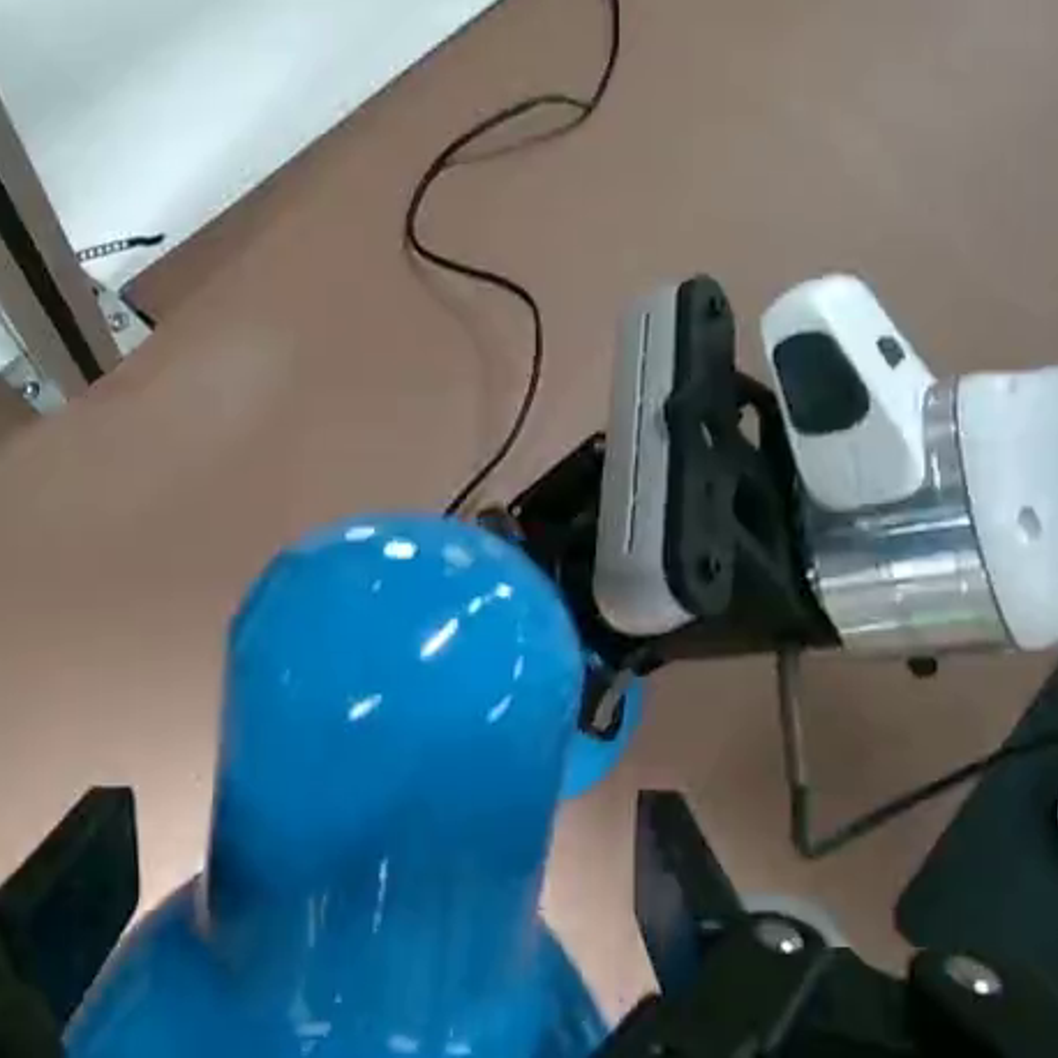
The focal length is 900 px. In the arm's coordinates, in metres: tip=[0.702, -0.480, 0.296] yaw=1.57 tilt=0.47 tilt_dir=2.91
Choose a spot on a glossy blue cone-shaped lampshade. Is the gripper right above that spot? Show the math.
Glossy blue cone-shaped lampshade: pixel (359, 920)
Spot straight below the gripper: (391, 807)
Error right in the picture ≈ -0.006 m
Error up in the picture ≈ -0.015 m
Picture right, in the arm's axes = (cos(yaw), sin(yaw)) = (cos(1.57), sin(1.57)) = (0.001, 1.000)
Picture up, in the arm's axes = (-sin(yaw), cos(yaw)) = (-1.000, 0.001)
Move = error right · picture right + error up · picture up = -0.006 · (0.001, 1.000) + (-0.015) · (-1.000, 0.001) = (0.015, -0.006) m
New position = tip + move = (0.702, -0.480) + (0.015, -0.006) = (0.717, -0.486) m
Length of the move = √(0.015² + (-0.006)²) = 0.016 m
Lined up (within 0.02 m)? 0.016 < 0.02, so yes
